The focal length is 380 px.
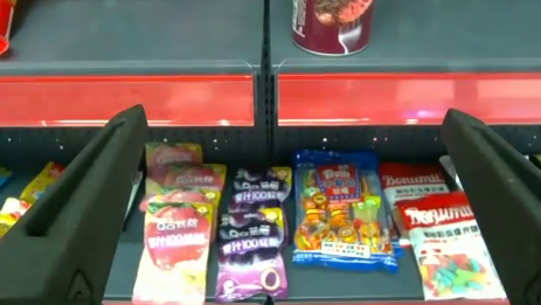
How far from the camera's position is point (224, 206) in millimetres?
663

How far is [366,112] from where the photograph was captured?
289 millimetres

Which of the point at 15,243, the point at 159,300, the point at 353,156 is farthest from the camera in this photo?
the point at 353,156

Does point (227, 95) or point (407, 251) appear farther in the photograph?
point (407, 251)

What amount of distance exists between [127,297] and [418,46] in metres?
0.518

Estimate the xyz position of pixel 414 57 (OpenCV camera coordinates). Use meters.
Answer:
(0.112, -0.073, 0.291)

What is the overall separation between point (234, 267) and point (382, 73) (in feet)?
1.333

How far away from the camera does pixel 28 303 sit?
0.065 m

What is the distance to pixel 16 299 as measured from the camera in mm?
66

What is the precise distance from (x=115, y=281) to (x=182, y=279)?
0.357 ft

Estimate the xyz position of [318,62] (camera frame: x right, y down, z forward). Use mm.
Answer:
(37, -68, 287)

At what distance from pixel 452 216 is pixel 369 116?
419 mm

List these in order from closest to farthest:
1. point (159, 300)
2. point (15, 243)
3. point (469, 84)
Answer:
1. point (15, 243)
2. point (469, 84)
3. point (159, 300)

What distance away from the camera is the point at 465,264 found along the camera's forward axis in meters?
0.588

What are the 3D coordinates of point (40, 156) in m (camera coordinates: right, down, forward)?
(-0.476, 0.007, 0.782)

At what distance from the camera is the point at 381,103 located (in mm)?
286

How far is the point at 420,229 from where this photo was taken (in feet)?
2.010

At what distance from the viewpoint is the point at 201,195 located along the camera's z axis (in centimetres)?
65.2

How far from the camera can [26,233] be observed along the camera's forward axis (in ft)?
0.263

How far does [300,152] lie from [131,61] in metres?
0.475

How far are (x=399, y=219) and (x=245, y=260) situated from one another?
259mm

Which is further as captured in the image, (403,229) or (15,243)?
(403,229)

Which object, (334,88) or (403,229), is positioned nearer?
(334,88)
